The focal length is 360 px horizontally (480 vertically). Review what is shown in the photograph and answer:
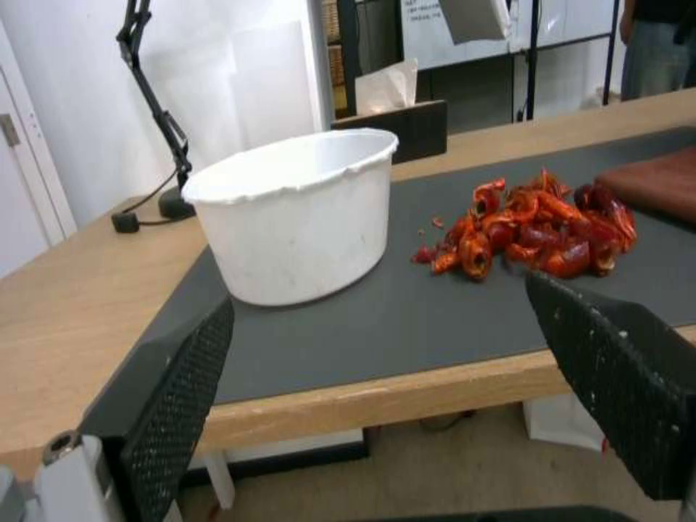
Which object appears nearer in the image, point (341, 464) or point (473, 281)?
point (473, 281)

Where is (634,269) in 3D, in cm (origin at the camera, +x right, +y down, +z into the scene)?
(26.2, 0.6, 32.1)

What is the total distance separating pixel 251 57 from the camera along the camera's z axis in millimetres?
836

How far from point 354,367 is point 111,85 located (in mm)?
890

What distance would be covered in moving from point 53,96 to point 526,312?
1041 mm

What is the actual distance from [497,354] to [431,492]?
2.924 ft

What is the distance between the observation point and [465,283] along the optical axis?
34.3 centimetres

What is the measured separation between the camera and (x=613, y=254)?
30.9 cm

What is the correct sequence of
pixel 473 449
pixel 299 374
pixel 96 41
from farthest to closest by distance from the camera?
pixel 473 449, pixel 96 41, pixel 299 374

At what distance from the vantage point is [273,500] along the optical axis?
1048 millimetres

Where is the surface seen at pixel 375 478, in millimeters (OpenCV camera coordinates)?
(84, 493, 1069)

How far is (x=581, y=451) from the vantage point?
1.08 m

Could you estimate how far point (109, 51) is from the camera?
81.7 cm

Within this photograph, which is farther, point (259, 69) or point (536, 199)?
point (259, 69)

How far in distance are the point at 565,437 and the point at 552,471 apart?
10.0 cm

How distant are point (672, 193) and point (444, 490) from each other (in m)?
0.85

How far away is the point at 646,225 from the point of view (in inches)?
14.85

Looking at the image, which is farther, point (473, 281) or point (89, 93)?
point (89, 93)

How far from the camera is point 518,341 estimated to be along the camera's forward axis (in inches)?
10.69

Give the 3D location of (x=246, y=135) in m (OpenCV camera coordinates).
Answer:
(-0.256, -0.239, 0.892)

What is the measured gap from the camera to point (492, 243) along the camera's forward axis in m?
0.35

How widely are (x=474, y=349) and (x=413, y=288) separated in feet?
0.29

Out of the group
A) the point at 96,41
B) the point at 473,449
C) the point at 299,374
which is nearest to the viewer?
the point at 299,374
